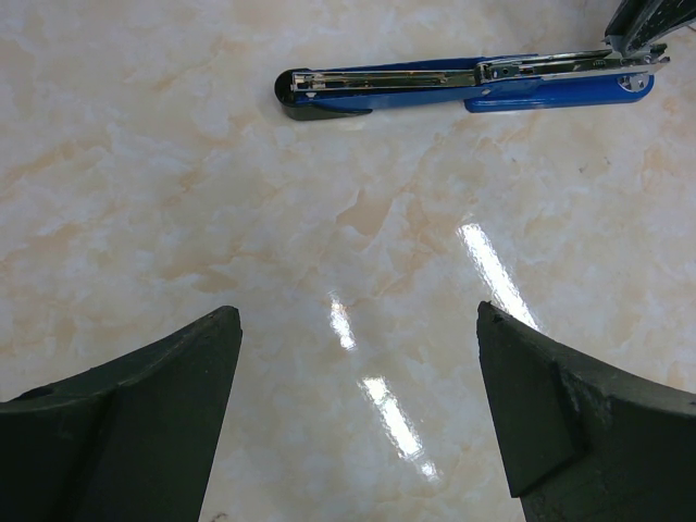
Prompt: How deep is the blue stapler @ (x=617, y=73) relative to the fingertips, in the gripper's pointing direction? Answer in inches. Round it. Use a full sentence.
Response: Along the tool axis, the blue stapler @ (x=617, y=73) sits beyond the tool tip by 9 in.

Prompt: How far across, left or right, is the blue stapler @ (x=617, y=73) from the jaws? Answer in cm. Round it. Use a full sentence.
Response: I need to move sideways to line up with the blue stapler @ (x=617, y=73), and the move is 19 cm to the right.

